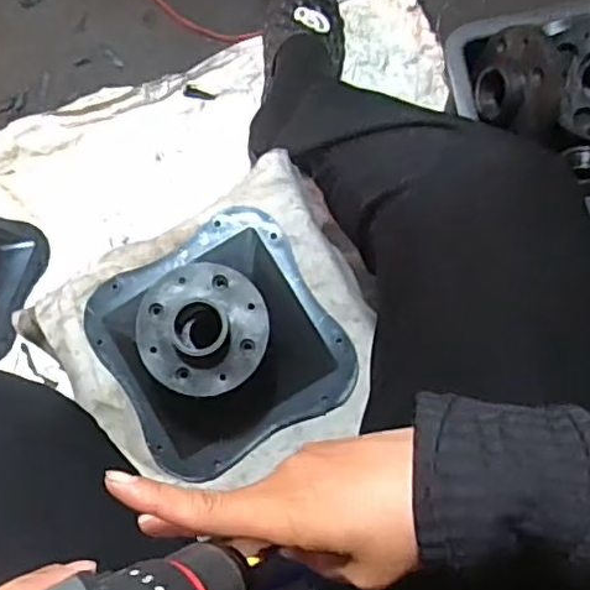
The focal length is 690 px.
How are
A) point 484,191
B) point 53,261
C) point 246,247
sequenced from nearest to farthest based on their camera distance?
1. point 484,191
2. point 246,247
3. point 53,261

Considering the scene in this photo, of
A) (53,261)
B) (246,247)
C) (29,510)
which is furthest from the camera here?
(53,261)

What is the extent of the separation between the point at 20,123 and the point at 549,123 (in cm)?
61.1

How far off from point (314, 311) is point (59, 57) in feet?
1.826

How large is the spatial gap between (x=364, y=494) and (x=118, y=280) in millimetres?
342

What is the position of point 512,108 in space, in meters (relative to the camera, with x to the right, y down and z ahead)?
(0.169, -0.146, 0.580)

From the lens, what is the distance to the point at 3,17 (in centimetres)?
89.7

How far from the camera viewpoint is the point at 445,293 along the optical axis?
1.472 feet

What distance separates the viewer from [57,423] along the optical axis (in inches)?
20.57

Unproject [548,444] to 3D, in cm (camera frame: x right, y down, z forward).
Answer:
(10.0, 6.0, 28.4)

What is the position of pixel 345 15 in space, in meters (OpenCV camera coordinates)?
(0.060, -0.347, 0.905)

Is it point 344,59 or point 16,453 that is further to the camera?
point 344,59

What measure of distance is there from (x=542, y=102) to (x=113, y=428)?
42.5 cm

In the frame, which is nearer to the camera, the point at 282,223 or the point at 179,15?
the point at 282,223

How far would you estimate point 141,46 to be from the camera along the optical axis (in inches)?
35.19

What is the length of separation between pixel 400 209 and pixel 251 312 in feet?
0.406

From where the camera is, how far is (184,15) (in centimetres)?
89.9

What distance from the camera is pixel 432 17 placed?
2.901 ft

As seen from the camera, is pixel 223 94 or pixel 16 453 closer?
pixel 16 453

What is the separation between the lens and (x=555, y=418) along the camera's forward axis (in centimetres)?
29.7

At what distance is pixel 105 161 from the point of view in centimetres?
84.6

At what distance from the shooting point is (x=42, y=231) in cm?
84.1

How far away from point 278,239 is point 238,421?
0.152m
